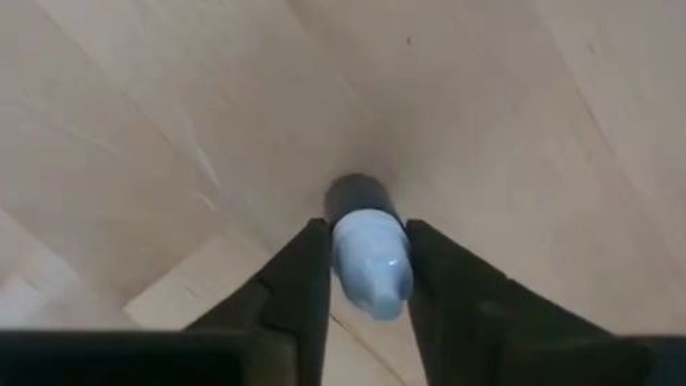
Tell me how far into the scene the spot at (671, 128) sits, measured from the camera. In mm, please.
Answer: About 130 millimeters.
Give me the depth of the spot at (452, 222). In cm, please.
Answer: Looks like 13.3 centimeters.
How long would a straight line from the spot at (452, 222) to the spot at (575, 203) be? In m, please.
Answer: Close to 0.037 meters.
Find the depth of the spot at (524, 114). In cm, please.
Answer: Roughly 12.4 centimeters from the viewpoint.
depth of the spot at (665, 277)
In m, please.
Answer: 0.148 meters, roughly.
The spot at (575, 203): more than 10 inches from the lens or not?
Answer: No
